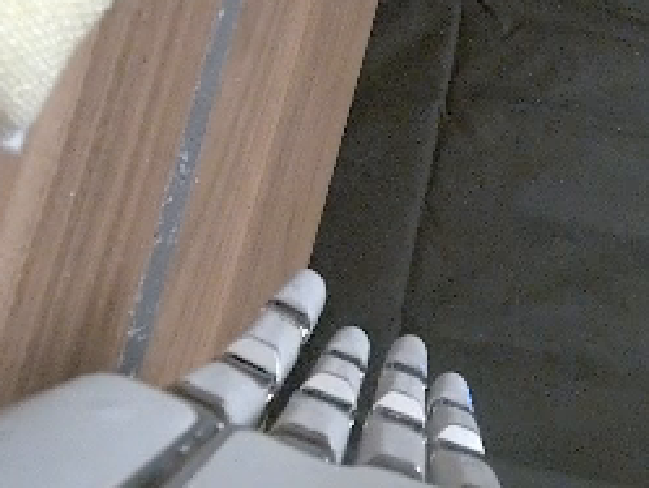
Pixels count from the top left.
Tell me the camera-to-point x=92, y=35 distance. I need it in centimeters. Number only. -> 18.8
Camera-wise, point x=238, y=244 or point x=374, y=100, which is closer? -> point x=238, y=244
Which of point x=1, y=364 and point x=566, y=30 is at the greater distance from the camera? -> point x=566, y=30
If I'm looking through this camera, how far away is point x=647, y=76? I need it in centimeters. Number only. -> 44.5
